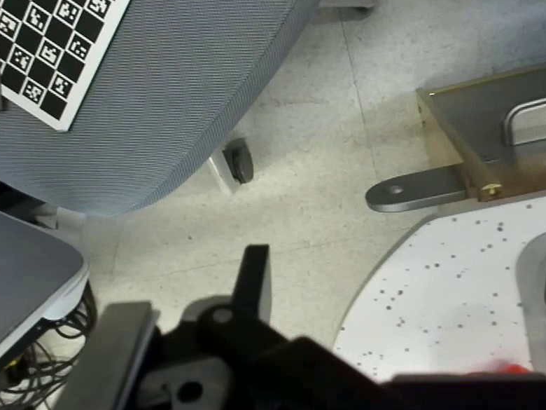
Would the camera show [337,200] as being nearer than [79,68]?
No

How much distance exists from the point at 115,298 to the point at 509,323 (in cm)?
88.5

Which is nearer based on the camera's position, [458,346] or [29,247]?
[458,346]

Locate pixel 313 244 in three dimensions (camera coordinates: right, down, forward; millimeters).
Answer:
(76, 74, 943)

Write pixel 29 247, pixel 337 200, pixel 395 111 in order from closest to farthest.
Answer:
1. pixel 29 247
2. pixel 395 111
3. pixel 337 200

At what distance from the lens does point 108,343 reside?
4.01 inches

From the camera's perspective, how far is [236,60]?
416 millimetres

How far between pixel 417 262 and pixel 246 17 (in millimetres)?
227

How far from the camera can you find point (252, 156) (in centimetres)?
90.7

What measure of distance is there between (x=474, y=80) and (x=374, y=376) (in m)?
0.57

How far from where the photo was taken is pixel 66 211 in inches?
22.34

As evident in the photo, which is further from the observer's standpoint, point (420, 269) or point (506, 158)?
point (506, 158)

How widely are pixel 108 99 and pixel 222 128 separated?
0.323ft

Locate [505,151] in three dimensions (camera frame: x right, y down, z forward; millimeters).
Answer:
(186, -43, 396)

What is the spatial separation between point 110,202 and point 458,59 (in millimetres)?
577

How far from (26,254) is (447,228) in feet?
0.93

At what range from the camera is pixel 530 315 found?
32.4 centimetres

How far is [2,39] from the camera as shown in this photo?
454mm

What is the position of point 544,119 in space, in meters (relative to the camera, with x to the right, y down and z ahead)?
(0.220, -0.069, 0.396)

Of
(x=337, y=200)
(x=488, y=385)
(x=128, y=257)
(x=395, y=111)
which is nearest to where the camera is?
(x=488, y=385)

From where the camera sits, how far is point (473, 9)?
764mm

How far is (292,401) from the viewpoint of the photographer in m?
0.09

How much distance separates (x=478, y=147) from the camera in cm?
42.4
